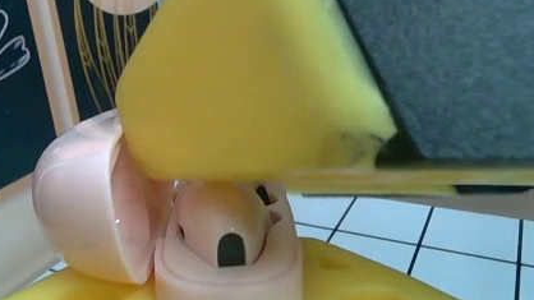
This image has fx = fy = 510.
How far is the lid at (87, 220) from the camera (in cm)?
7.2
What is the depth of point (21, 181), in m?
0.63
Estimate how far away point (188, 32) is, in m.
0.06
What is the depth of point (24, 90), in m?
0.63
